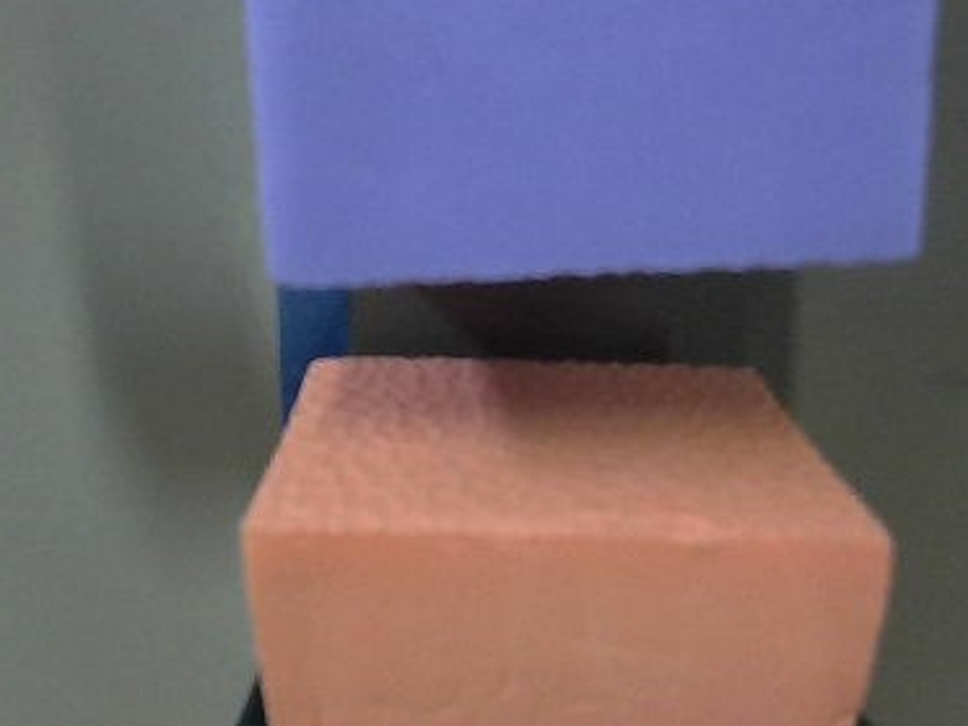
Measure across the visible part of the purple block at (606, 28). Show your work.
Real size ≈ 5.8 cm
Opposite edges: (247, 28), (935, 28)
Size in the image = 935 − 247 = 688 px
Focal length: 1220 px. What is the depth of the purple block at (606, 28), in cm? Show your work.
Depth = focal length × real size ÷ size in the image = 1220 × 5.8 ÷ 688 = 10.3 cm
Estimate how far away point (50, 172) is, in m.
0.167
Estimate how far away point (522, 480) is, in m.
0.115
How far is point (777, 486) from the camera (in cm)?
11.5
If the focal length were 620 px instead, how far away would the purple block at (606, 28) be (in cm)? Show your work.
Depth = focal length × real size ÷ size in the image = 620 × 5.8 ÷ 688 = 5.2 cm
